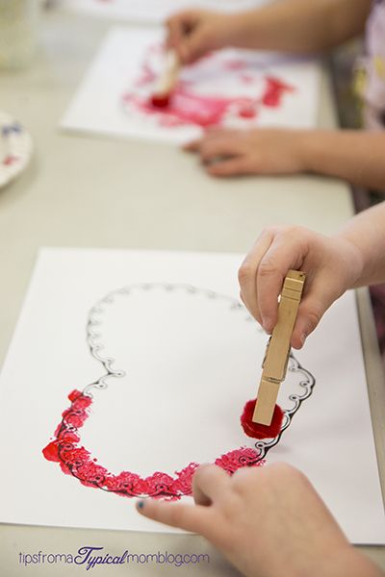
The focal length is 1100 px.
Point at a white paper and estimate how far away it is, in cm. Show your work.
Pixel: (194, 91)
Endpoints: (77, 91), (316, 91)
Size in the image = 316 − 77 = 239 px
Physical size ≈ 22.1 cm
Distance = focal length × physical size ÷ size in the image = 1100 × 22.1 ÷ 239 = 101.7 cm
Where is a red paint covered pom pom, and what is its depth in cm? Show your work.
Pixel: (257, 426)
Endpoints: (241, 417), (280, 427)
Size in the image = √((280 − 241)² + (427 − 417)²) = 40 px
Physical size ≈ 2.4 cm
Distance = focal length × physical size ÷ size in the image = 1100 × 2.4 ÷ 40 = 66.0 cm
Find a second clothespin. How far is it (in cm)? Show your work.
Pixel: (279, 347)
Endpoints: (262, 424), (296, 270)
Size in the image = √((296 − 262)² + (424 − 270)²) = 158 px
Physical size ≈ 9.1 cm
Distance = focal length × physical size ÷ size in the image = 1100 × 9.1 ÷ 158 = 63.4 cm
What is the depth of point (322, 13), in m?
1.079
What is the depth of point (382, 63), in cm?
96.4
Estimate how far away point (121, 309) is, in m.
0.742
